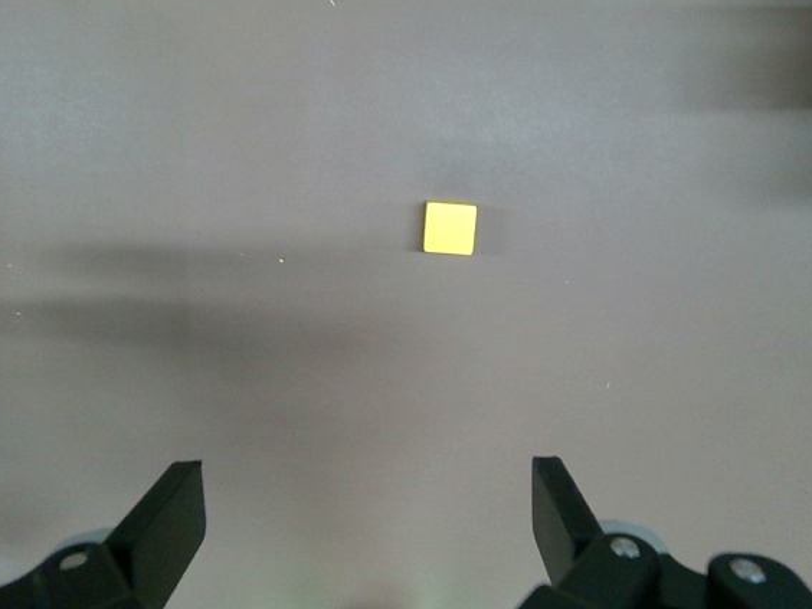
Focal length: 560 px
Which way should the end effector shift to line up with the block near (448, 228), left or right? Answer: right
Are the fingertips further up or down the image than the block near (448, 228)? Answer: down
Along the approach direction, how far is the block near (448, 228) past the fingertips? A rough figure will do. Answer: 40 centimetres
